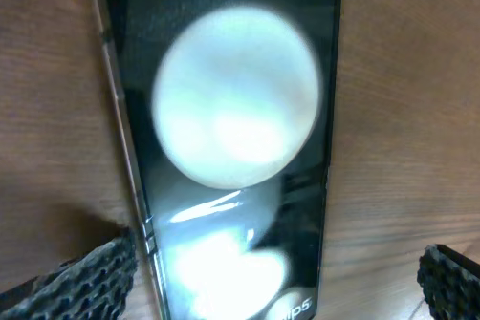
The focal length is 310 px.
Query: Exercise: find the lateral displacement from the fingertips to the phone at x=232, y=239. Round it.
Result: left 0.02m
